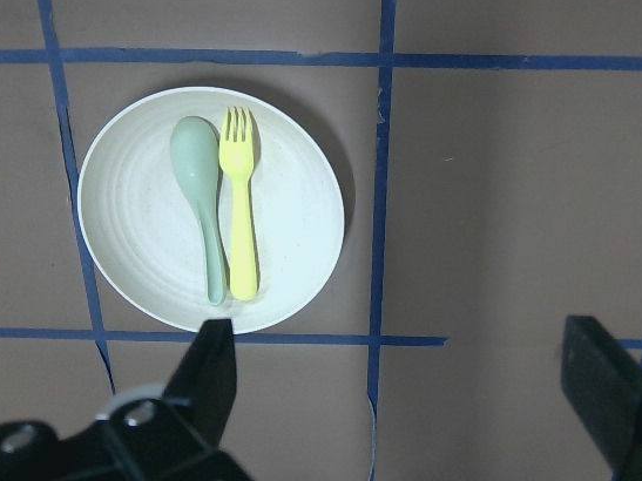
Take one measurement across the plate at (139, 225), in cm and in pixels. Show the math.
Actual span ~ 19.8 cm
Opposite edges: (79, 209), (343, 209)
Apparent span = 343 - 79 = 264 px
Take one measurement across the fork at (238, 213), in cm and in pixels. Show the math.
Actual span ~ 15.4 cm
Opposite edges: (235, 108), (241, 299)
Apparent span = sqrt((241 - 235)**2 + (299 - 108)**2) = 191 px
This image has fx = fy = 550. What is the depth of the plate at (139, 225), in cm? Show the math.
Distance from the camera = focal length * actual span / apparent span = 550 * 19.8 / 264 = 41.2 cm
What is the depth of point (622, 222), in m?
0.436
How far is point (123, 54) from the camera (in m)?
0.395
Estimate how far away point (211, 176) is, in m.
0.415
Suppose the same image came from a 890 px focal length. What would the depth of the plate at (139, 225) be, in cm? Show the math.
Distance from the camera = focal length * actual span / apparent span = 890 * 19.8 / 264 = 66.8 cm
